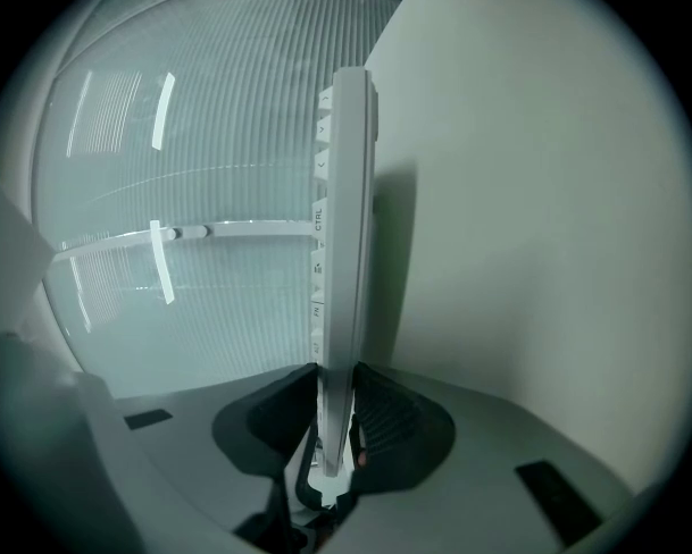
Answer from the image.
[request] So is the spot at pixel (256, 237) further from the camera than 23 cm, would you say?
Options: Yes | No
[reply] Yes
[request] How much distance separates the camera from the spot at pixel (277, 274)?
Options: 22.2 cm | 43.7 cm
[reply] 43.7 cm
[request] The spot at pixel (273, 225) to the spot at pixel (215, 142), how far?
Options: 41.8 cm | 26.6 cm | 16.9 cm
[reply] 26.6 cm
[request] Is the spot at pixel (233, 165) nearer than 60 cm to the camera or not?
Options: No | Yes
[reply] Yes
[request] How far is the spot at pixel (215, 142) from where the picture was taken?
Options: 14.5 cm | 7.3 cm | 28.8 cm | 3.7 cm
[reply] 28.8 cm
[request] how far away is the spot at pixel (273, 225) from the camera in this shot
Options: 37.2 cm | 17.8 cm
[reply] 37.2 cm
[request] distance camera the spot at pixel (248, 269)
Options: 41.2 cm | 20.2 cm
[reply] 41.2 cm
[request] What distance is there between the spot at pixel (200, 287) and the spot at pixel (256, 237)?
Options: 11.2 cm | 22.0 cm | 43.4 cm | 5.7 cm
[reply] 22.0 cm
